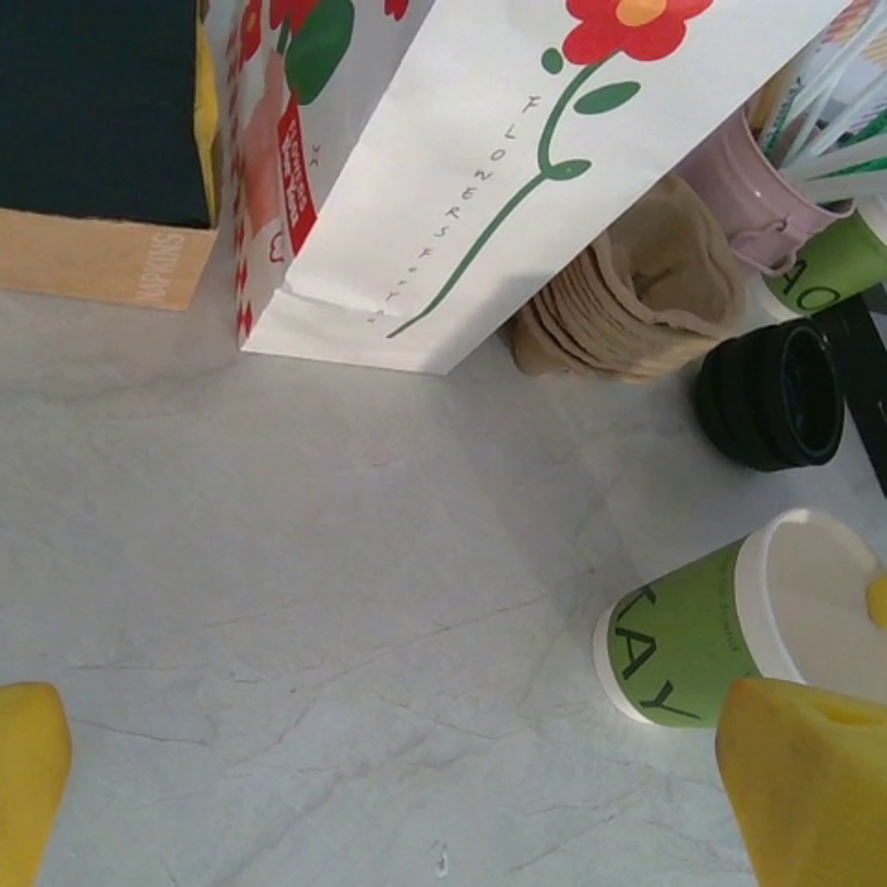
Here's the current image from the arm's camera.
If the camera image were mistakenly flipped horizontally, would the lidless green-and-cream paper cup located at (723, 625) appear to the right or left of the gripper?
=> Left
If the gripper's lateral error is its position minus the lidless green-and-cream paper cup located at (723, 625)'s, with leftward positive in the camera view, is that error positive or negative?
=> Positive
